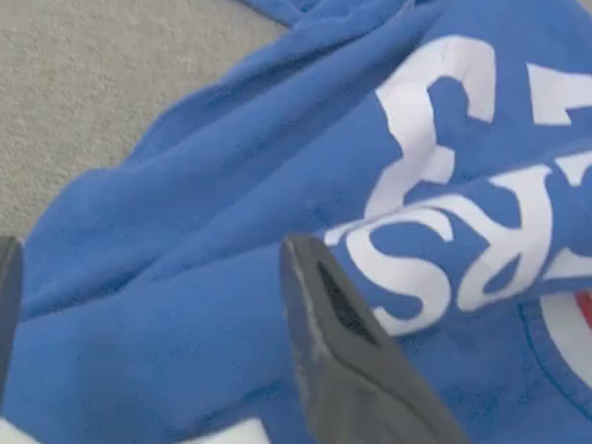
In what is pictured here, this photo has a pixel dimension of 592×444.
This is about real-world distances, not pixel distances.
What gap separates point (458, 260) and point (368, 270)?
2.1 cm

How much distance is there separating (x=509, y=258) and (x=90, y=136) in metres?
0.124

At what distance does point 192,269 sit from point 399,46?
0.122 meters

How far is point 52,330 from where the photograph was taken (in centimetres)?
15.2

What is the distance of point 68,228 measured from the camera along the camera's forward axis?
0.170 metres

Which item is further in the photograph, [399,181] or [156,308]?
[399,181]

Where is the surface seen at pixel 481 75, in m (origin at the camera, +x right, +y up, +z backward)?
(0.062, 0.050, -0.236)

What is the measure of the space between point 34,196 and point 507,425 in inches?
5.29

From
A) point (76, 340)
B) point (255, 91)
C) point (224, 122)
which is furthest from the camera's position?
point (255, 91)

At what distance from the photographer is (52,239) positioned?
0.551 ft

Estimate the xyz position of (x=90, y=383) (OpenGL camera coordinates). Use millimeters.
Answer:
(-46, -37, -148)

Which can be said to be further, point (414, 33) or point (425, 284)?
point (414, 33)

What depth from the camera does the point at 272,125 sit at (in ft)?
0.681

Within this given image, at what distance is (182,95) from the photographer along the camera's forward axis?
0.737 feet

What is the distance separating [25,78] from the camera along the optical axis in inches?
8.30

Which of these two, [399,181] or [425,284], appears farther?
[399,181]

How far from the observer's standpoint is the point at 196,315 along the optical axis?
15.6 cm

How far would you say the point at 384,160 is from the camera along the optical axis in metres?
0.206

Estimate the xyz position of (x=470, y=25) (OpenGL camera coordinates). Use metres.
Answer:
(0.060, 0.068, -0.240)

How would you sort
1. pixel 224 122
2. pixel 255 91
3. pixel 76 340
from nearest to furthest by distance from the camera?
pixel 76 340, pixel 224 122, pixel 255 91

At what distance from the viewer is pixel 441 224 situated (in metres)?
0.158

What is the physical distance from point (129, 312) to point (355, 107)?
0.100 m

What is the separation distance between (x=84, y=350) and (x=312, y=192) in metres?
0.079
